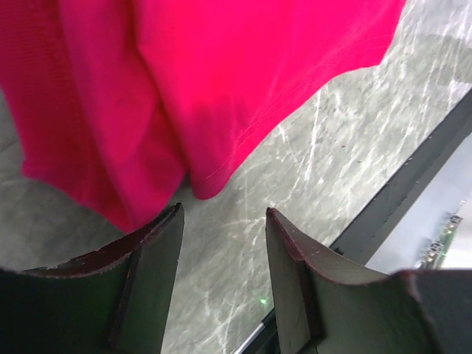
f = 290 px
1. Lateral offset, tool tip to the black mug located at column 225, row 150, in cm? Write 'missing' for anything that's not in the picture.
missing
